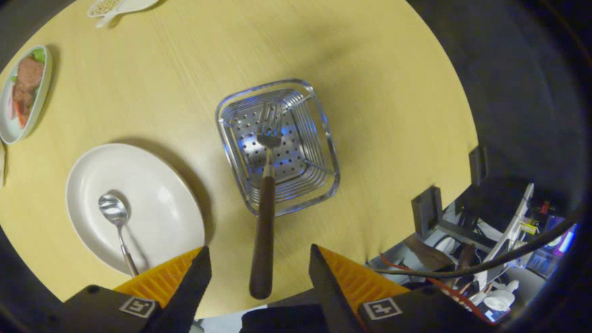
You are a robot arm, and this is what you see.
<question>distance from pixel x=337, y=18 to pixel x=296, y=33? Use meters. Round it.</question>
<answer>0.08</answer>
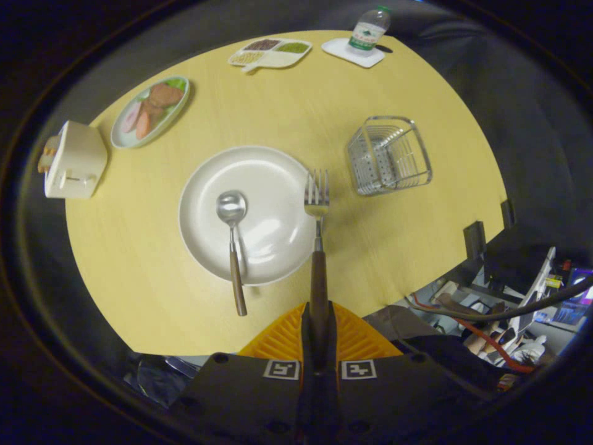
<question>distance from pixel x=337, y=264 to pixel x=401, y=252? Use meters. Round it.</question>
<answer>0.11</answer>
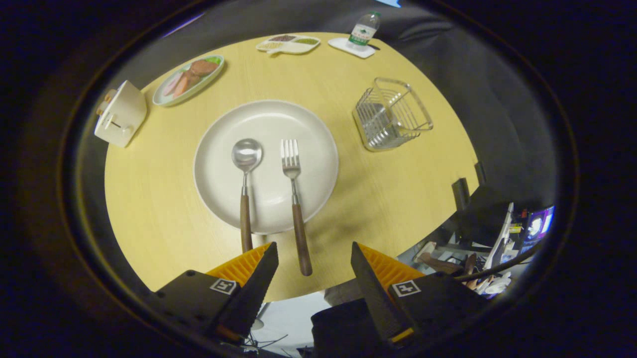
<question>distance from pixel x=304, y=106 to pixel x=267, y=228? Use meters. Round it.</question>
<answer>0.23</answer>
